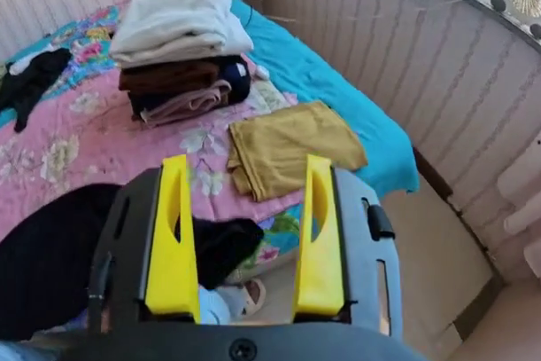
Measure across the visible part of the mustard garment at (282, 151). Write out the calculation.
Real size ~ 33.7 cm
Opposite edges: (227, 167), (354, 132)
Size in the image = sqrt((354 - 227)**2 + (167 - 132)**2) = 132 px
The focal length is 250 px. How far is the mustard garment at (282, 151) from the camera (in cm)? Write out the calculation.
Distance = focal length * real size / size in the image = 250 * 33.7 / 132 = 63.8 cm
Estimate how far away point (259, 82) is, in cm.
81.6
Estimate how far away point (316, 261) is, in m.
0.069
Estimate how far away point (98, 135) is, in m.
0.741
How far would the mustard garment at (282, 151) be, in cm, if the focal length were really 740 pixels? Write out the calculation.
Distance = focal length * real size / size in the image = 740 * 33.7 / 132 = 188.9 cm
